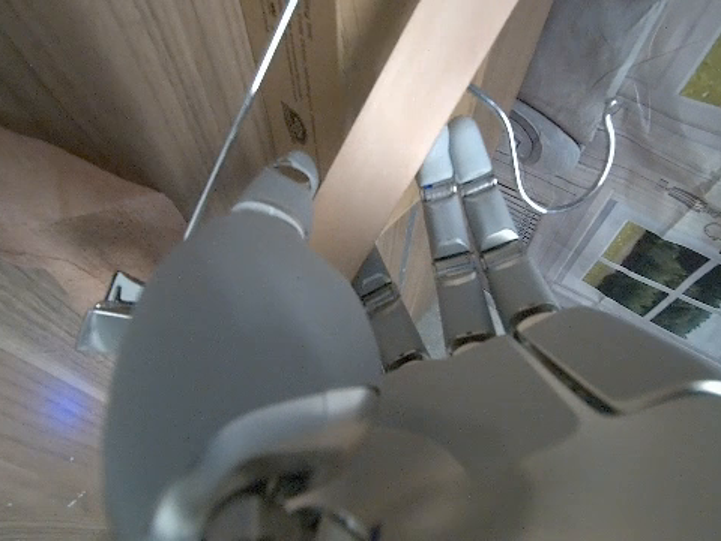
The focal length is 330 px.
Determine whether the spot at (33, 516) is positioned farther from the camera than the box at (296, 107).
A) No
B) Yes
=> B
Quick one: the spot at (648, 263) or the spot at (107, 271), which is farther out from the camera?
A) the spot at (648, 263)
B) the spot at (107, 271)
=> A
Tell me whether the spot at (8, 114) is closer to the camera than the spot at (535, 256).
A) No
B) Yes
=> B
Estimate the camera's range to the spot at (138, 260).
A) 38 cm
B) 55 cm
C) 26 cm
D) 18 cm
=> D
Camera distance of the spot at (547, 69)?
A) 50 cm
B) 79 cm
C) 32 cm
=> A
